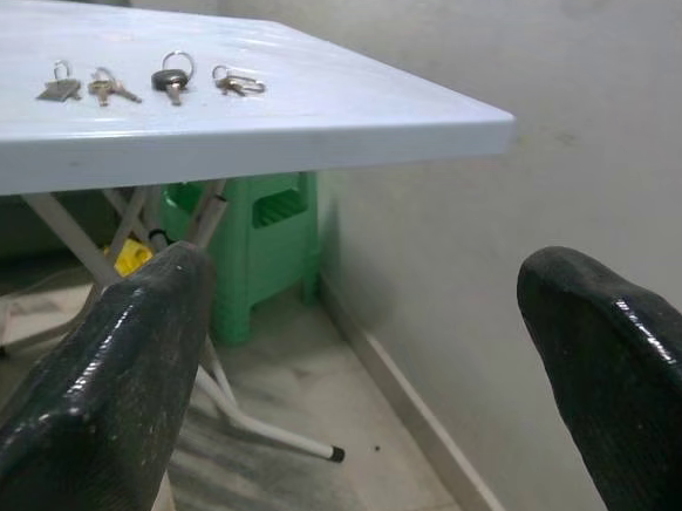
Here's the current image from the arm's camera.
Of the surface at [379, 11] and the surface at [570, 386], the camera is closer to the surface at [570, 386].
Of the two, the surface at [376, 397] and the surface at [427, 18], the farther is the surface at [376, 397].
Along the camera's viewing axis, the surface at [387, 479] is 889 mm out.
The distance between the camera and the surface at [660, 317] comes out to 70 mm.
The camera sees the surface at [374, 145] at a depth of 427 mm.
